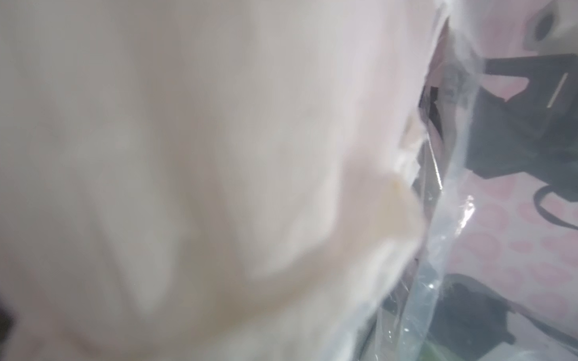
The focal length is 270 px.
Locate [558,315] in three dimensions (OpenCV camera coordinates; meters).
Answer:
(0.549, 0.261, 0.606)

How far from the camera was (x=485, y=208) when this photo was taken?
1.947 feet

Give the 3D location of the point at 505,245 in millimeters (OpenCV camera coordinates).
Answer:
(445, 128, 603)

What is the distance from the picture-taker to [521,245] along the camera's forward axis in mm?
588

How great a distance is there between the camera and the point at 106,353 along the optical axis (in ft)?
0.195

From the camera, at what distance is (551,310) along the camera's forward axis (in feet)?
1.998

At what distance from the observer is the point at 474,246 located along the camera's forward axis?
636 mm

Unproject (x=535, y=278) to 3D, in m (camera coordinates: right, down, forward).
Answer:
(0.500, 0.191, 0.601)

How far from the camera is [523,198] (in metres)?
0.556

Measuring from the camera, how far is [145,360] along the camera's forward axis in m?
0.063

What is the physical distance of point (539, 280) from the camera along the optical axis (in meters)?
0.599

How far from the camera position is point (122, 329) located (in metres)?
0.061
